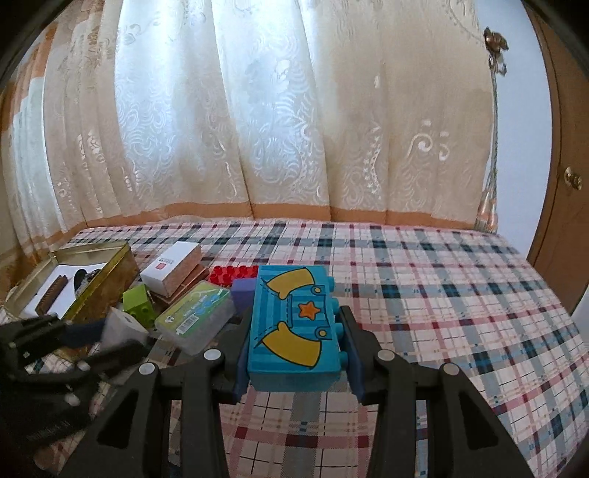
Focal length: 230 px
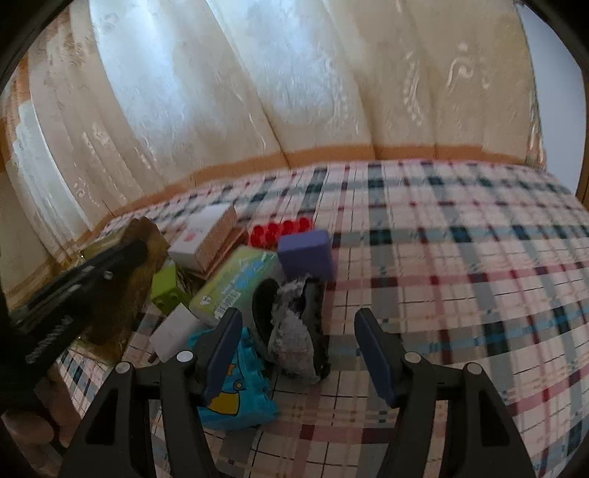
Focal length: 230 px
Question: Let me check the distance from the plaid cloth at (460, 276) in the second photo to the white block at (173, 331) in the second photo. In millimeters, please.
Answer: Around 236 mm, point to point.

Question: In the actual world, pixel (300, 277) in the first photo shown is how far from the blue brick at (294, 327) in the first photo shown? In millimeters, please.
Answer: About 31 mm.

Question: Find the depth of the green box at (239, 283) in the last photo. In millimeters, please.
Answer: About 170 mm.

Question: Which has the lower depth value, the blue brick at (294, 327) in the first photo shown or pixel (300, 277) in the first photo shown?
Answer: It's the blue brick at (294, 327) in the first photo shown.

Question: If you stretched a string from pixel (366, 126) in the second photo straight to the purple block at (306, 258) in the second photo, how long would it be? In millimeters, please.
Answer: It's about 249 mm.

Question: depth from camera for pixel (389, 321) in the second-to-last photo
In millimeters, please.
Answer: About 207 mm.

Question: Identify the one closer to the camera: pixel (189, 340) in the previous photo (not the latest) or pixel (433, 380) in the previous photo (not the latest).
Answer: Going with pixel (433, 380) in the previous photo (not the latest).

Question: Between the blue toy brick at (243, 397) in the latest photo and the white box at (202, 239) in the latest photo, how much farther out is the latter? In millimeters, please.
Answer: About 100 mm.

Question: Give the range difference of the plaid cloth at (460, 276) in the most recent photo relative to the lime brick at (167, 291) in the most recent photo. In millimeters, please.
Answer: About -29 mm.

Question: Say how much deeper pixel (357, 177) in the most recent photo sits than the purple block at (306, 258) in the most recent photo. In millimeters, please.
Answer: 131 mm farther.

